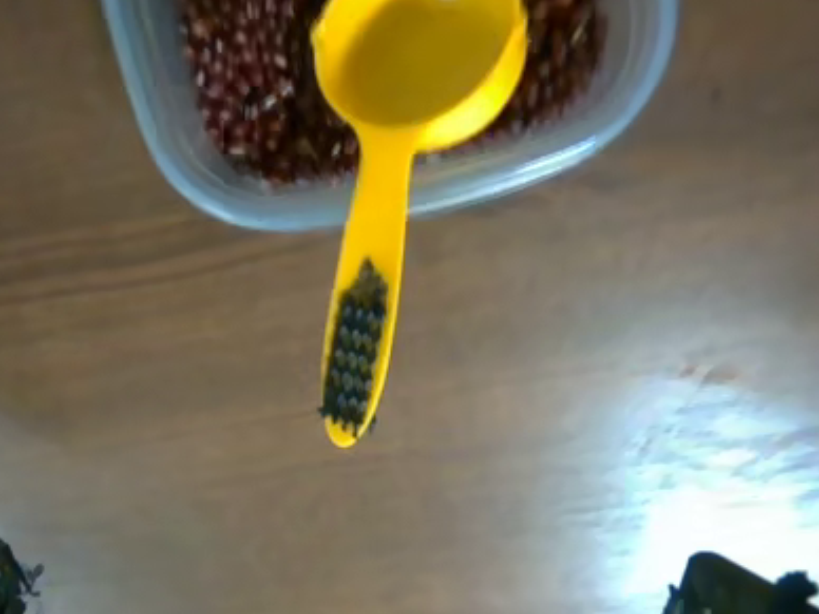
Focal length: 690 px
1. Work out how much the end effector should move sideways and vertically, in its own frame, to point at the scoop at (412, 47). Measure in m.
0.018 metres right and 0.063 metres up
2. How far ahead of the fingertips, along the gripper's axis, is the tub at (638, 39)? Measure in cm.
about 14.5 centimetres
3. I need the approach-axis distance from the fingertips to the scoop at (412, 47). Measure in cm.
about 15.9 centimetres
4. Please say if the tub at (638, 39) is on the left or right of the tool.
right
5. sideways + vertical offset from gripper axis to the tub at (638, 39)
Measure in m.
0.083 metres right and 0.066 metres up
